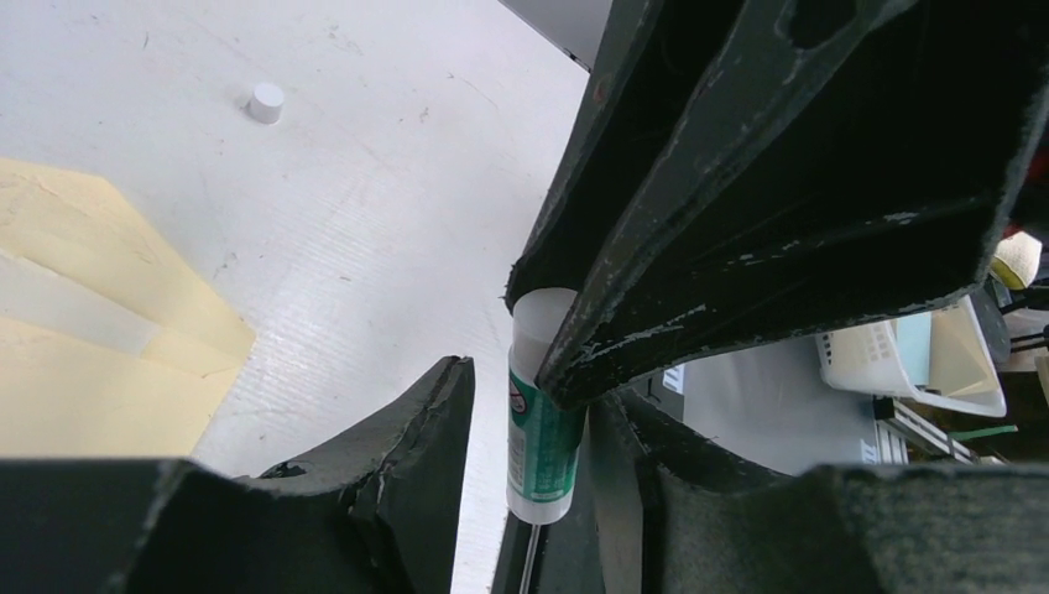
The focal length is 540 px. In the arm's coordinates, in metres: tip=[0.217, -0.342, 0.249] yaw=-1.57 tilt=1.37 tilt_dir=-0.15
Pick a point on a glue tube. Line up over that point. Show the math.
Glue tube: pixel (543, 427)
Spot straight below the gripper: (526, 369)
Gap right in the picture ~ -0.005 m, ignoring height (the point only appears right of the landing spot because of the viewpoint)
Gap up in the picture ~ -0.019 m
Picture right, in the arm's axes = (cos(yaw), sin(yaw)) = (cos(-1.57), sin(-1.57)) = (0.001, -1.000)
Picture up, in the arm's axes = (-sin(yaw), cos(yaw)) = (1.000, 0.001)
Move = gap right * picture right + gap up * picture up = -0.005 * (0.001, -1.000) + (-0.019) * (1.000, 0.001) = (-0.019, 0.005) m
Goal = tip + move = (0.217, -0.342) + (-0.019, 0.005) = (0.198, -0.337) m
Distance to move = sqrt((-0.019)**2 + 0.005**2) = 0.01965 m
Already lined up (within 0.02 m)? 0.01965 < 0.02, so yes
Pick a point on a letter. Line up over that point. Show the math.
Letter: pixel (61, 306)
Spot straight below the gripper: (526, 369)
Gap right in the picture ~ -0.130 m
Gap up in the picture ~ 0.068 m
Picture right, in the arm's axes = (cos(yaw), sin(yaw)) = (cos(-1.57), sin(-1.57)) = (0.001, -1.000)
Picture up, in the arm's axes = (-sin(yaw), cos(yaw)) = (1.000, 0.001)
Move = gap right * picture right + gap up * picture up = -0.130 * (0.001, -1.000) + 0.068 * (1.000, 0.001) = (0.068, 0.130) m
Goal = tip + move = (0.217, -0.342) + (0.068, 0.130) = (0.285, -0.212) m
Distance to move = sqrt(0.068**2 + 0.130**2) = 0.147 m
Already lined up (within 0.02 m)? 0.147 >= 0.02, so no
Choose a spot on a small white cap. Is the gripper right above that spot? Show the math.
Small white cap: pixel (265, 103)
Spot straight below the gripper: (526, 369)
Gap right in the picture ~ -0.070 m
Gap up in the picture ~ 0.229 m
Picture right, in the arm's axes = (cos(yaw), sin(yaw)) = (cos(-1.57), sin(-1.57)) = (0.001, -1.000)
Picture up, in the arm's axes = (-sin(yaw), cos(yaw)) = (1.000, 0.001)
Move = gap right * picture right + gap up * picture up = -0.070 * (0.001, -1.000) + 0.229 * (1.000, 0.001) = (0.229, 0.070) m
Goal = tip + move = (0.217, -0.342) + (0.229, 0.070) = (0.446, -0.272) m
Distance to move = sqrt(0.229**2 + 0.070**2) = 0.239 m
Lined up (within 0.02 m)? 0.239 >= 0.02, so no
